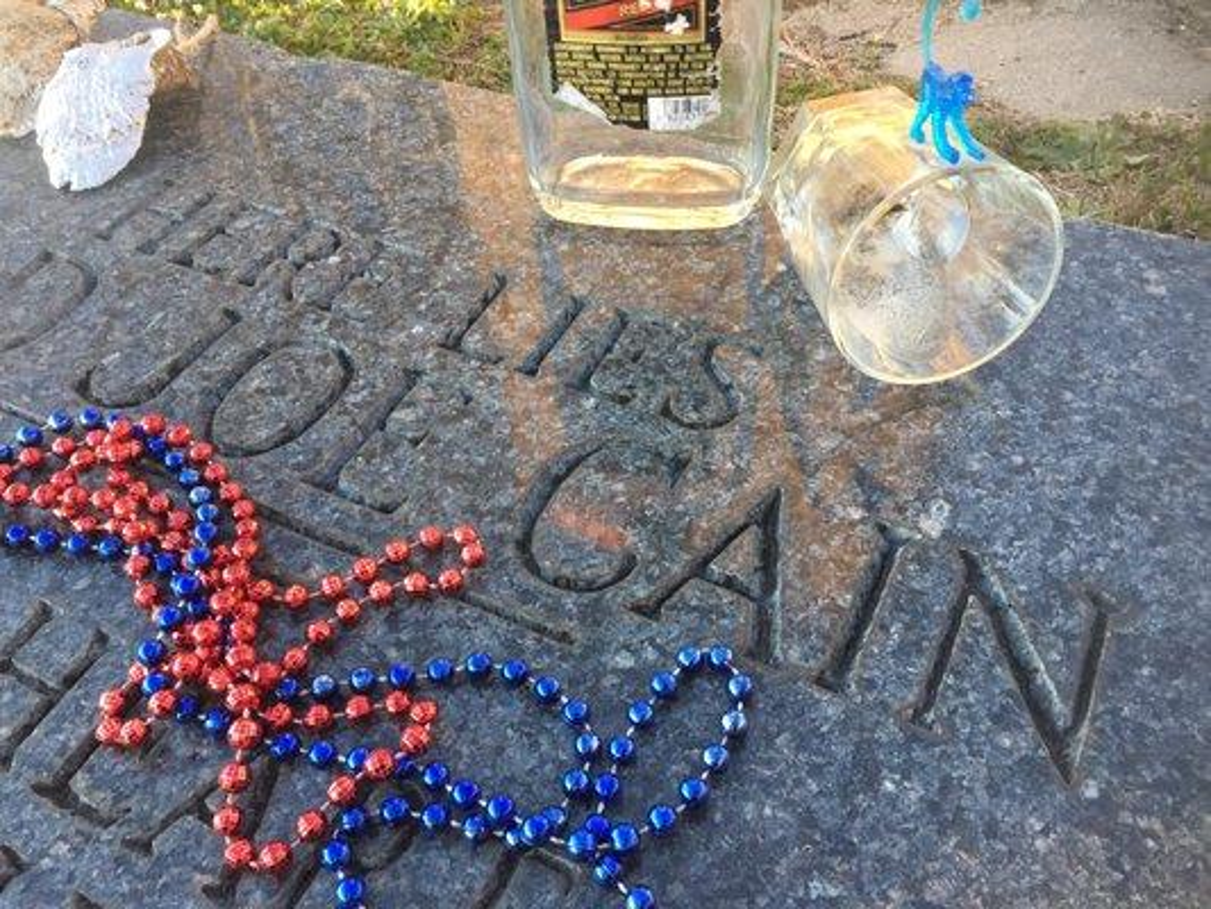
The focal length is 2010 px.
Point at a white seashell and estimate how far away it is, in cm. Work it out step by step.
Pixel: (98, 110)
Endpoints: (57, 187), (139, 32)
Size in the image = √((139 - 57)² + (187 - 32)²) = 175 px
Real size ≈ 6.8 cm
Distance = focal length × real size / size in the image = 2010 × 6.8 / 175 = 78.1 cm
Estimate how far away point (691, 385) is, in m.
0.697
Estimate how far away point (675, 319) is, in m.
0.721
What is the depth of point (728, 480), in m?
0.666
